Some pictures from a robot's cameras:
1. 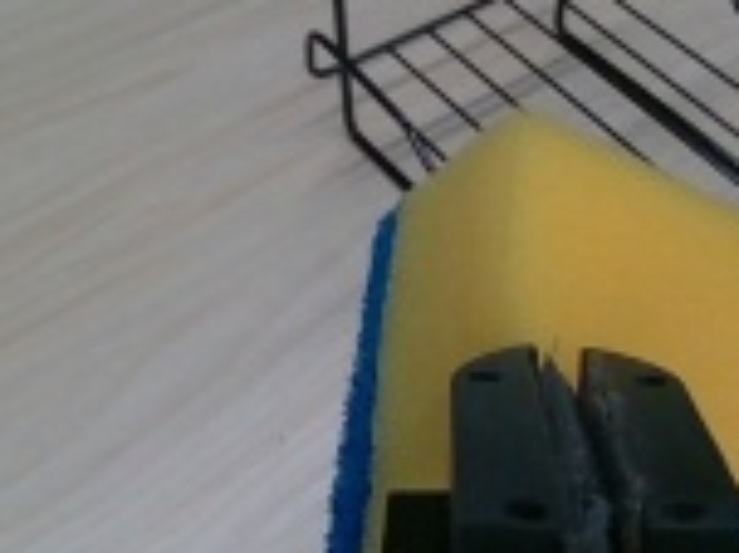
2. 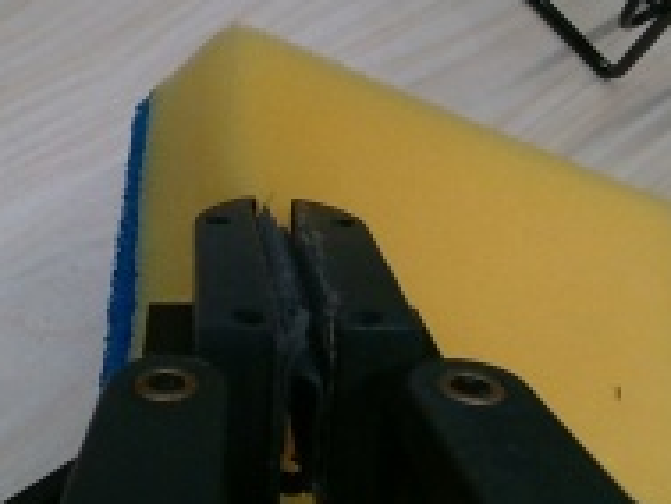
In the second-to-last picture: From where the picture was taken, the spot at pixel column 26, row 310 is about 36.2 centimetres away.
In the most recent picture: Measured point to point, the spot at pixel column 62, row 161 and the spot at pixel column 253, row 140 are 9.8 centimetres apart.
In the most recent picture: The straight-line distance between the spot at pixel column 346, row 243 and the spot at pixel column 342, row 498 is 3.2 centimetres.
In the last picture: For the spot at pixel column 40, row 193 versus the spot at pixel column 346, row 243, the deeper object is the spot at pixel column 40, row 193.
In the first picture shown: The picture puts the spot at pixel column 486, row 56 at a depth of 44.1 centimetres.
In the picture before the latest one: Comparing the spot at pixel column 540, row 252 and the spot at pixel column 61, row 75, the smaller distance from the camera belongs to the spot at pixel column 540, row 252.
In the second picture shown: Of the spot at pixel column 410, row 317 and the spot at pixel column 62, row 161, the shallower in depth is the spot at pixel column 410, row 317.
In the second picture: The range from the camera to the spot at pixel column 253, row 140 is 13.6 centimetres.
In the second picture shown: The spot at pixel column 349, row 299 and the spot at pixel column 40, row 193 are 14.8 centimetres apart.
